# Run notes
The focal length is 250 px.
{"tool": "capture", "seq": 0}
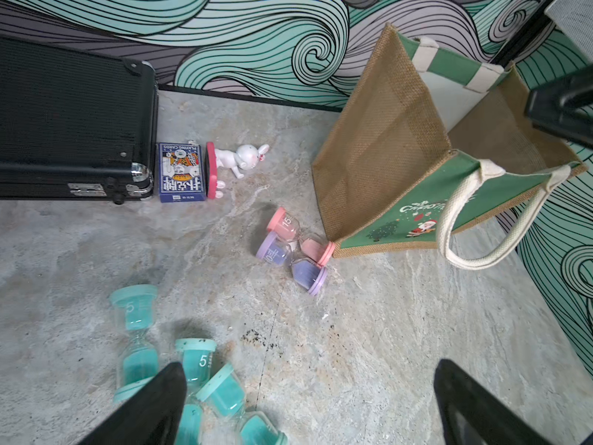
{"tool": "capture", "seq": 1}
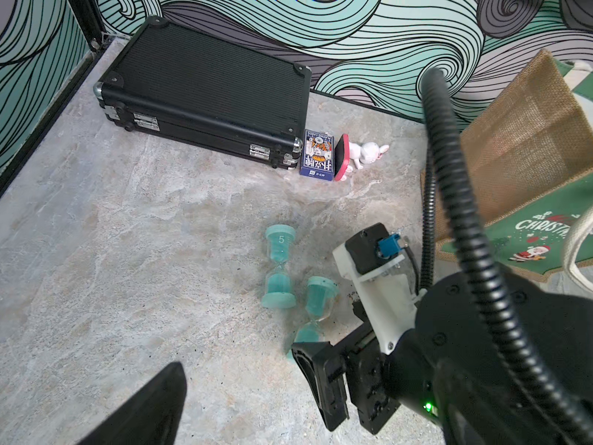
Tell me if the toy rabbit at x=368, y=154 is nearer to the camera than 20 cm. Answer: no
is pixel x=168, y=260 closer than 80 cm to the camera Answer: yes
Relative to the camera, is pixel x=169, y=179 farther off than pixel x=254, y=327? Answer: yes
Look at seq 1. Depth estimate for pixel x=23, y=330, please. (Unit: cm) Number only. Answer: 27.6
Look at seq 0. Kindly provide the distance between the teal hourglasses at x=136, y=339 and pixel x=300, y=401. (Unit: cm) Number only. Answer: 20.3
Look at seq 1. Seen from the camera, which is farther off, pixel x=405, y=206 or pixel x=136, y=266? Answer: pixel x=405, y=206
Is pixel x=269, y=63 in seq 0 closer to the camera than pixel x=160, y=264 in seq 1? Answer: no
